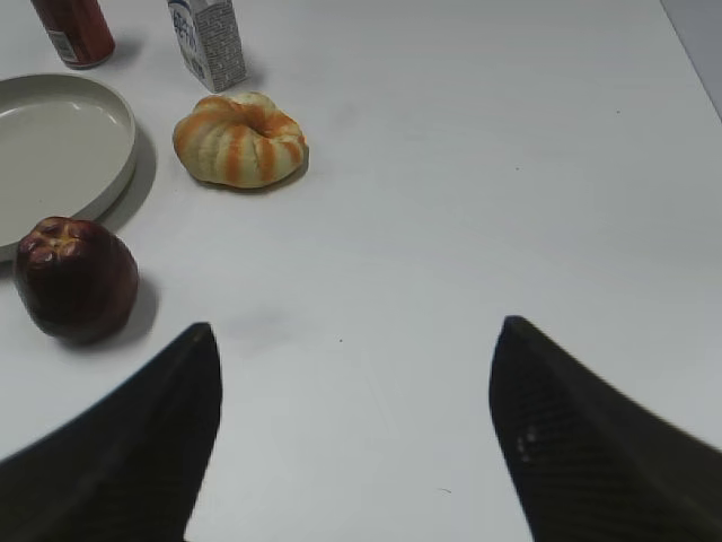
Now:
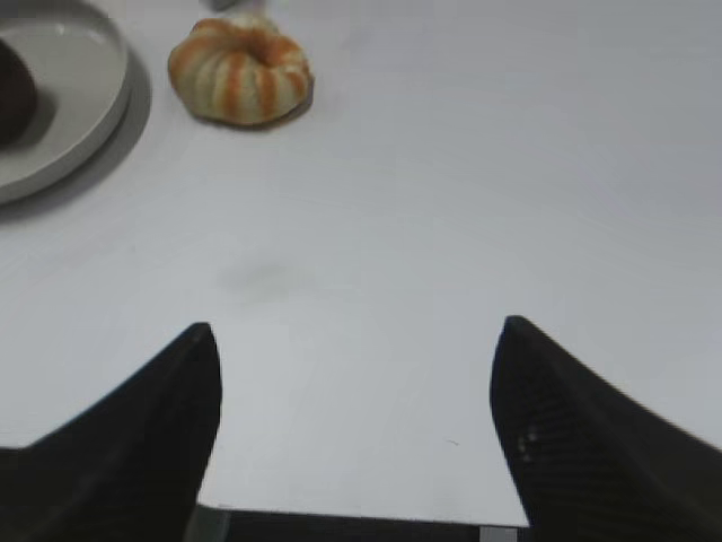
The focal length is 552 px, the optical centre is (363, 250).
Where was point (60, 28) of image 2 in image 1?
[75, 105]
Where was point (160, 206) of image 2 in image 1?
[163, 264]
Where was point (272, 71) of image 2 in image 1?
[270, 141]
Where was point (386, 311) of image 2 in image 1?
[379, 359]
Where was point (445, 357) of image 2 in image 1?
[436, 402]
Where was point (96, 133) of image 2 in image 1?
[105, 197]
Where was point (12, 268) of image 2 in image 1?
[18, 325]
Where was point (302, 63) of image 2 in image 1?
[298, 134]
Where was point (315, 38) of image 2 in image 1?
[309, 113]
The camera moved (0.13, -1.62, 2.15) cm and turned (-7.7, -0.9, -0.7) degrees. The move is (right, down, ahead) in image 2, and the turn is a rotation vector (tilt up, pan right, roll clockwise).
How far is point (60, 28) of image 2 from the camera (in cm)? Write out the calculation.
Match in image 1: (75, 105)
Lens distortion: small
With the camera's turn undone = (75, 105) rotated by (7.7, 0.9, 0.7) degrees = (75, 20)
Disparity in x = 75 − 60 = 15 px
Pixels from centre = 75 − 363 = -288 px
Depth = (focal length × move right − pixels from centre × move ahead) ÷ disparity = (552 × 0.13 − (-288) × 2.15) ÷ 15 = (71.76 − (-619.2)) ÷ 15 = 690.96 ÷ 15 = 46.1 cm
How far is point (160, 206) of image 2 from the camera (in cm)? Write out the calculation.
Match in image 1: (163, 264)
Lens distortion: small
With the camera's turn undone = (163, 264) rotated by (7.7, 0.9, 0.7) degrees = (172, 187)
Disparity in y = 187 − 206 = -19 px
Pixels from centre = 187 − 250 = -63 px
Depth = (focal length × move down − pixels from centre × move ahead) ÷ disparity = (552 × (-1.62) − (-63) × 2.15) ÷ (-19) = (-894.24 − (-135.45)) ÷ (-19) = -758.79 ÷ (-19) = 39.9 cm
